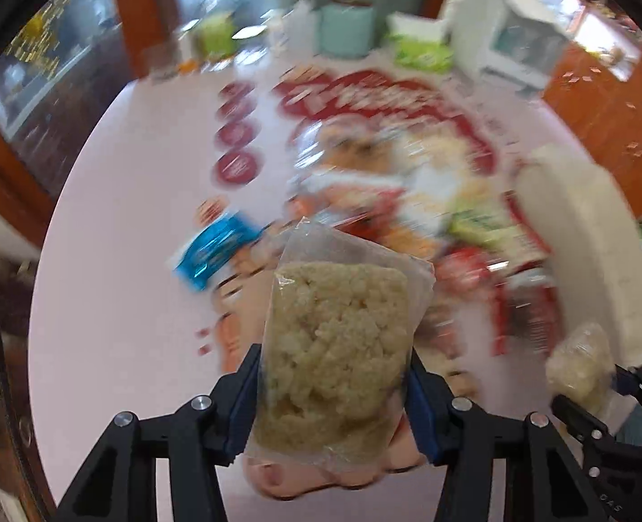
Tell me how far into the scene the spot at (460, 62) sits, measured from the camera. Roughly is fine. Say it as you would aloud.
eighteen inches
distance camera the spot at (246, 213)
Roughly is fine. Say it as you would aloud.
ten inches
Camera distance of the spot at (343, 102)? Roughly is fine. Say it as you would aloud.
fifteen inches
